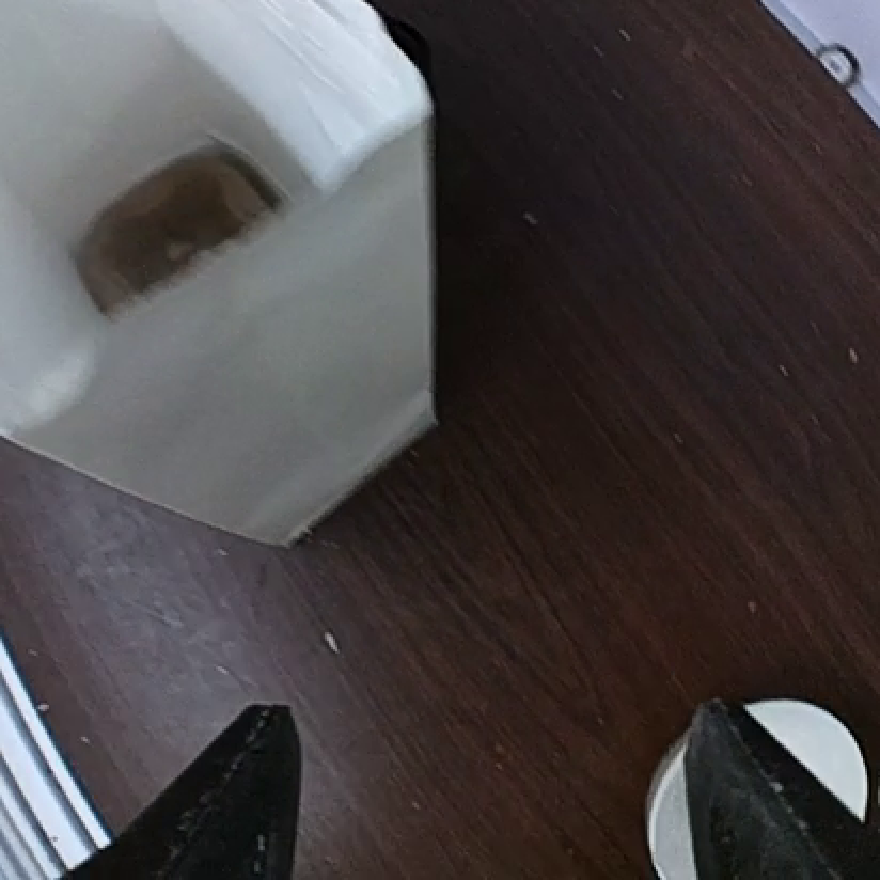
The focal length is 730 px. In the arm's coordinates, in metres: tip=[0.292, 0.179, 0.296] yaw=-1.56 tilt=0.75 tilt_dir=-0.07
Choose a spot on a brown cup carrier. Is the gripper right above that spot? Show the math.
Brown cup carrier: at (197, 206)
Going straight down, the gripper lands at: (454, 645)
Offset right in the picture ≈ -0.158 m
Offset up in the picture ≈ 0.253 m
Picture right, in the arm's axes = (cos(yaw), sin(yaw)) = (cos(-1.56), sin(-1.56)) = (0.011, -1.000)
Picture up, in the arm's axes = (-sin(yaw), cos(yaw)) = (1.000, 0.011)
Move = offset right × picture right + offset up × picture up = -0.158 × (0.011, -1.000) + 0.253 × (1.000, 0.011) = (0.251, 0.161) m
Goal = tip + move = (0.292, 0.179) + (0.251, 0.161) = (0.543, 0.340) m
Length of the move = √(0.251² + 0.161²) = 0.298 m
Lined up (within 0.02 m)? 0.298 ≥ 0.02, so no
